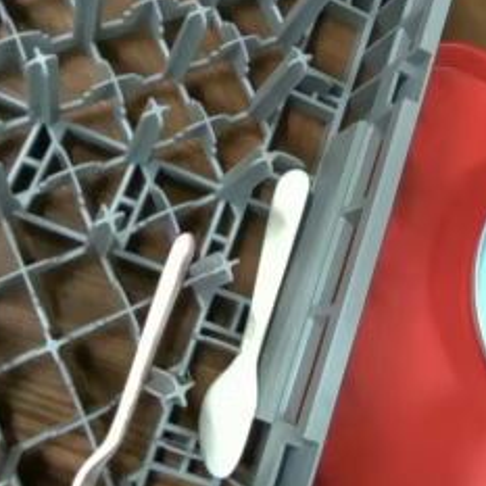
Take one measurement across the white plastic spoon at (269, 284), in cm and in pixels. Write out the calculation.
Real size ≈ 15.1 cm
Endpoints: (208, 469), (306, 176)
Size in the image = √((306 - 208)² + (469 - 176)²) = 309 px
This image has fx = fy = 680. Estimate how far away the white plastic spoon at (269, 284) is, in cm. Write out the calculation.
Depth = focal length × real size / size in the image = 680 × 15.1 / 309 = 33.2 cm
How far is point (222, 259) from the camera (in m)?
0.348
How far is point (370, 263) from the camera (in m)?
0.295
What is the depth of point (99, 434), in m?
0.321
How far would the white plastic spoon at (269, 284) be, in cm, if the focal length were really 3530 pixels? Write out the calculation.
Depth = focal length × real size / size in the image = 3530 × 15.1 / 309 = 172.5 cm
